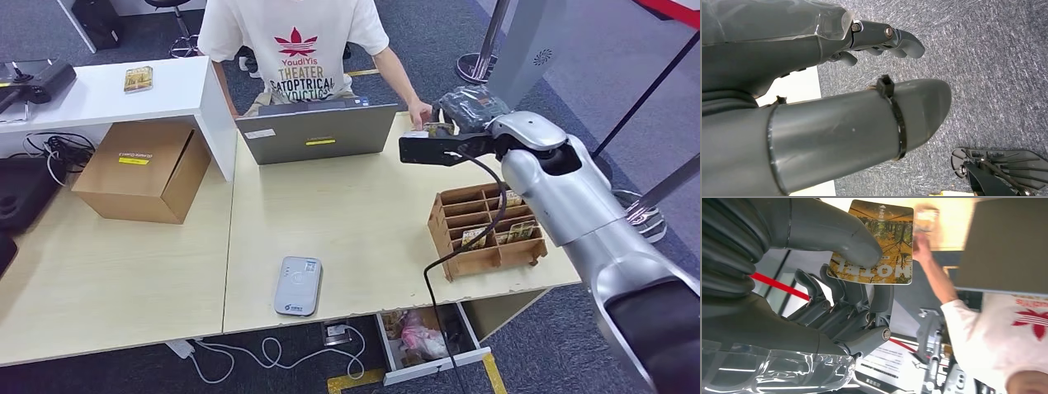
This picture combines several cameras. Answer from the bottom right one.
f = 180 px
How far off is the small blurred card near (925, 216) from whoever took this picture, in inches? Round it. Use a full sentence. The estimated depth of the small blurred card near (925, 216) from the camera is 17 in.
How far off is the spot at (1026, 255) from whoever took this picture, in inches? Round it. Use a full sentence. The estimated depth of the spot at (1026, 255) from the camera is 9 in.
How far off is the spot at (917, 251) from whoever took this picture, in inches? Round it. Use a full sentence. The estimated depth of the spot at (917, 251) from the camera is 19 in.
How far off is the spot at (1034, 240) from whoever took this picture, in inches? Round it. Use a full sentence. The estimated depth of the spot at (1034, 240) from the camera is 9 in.
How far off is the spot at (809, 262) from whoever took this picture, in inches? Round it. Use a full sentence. The estimated depth of the spot at (809, 262) from the camera is 116 in.
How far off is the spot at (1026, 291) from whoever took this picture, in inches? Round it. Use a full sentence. The estimated depth of the spot at (1026, 291) from the camera is 7 in.
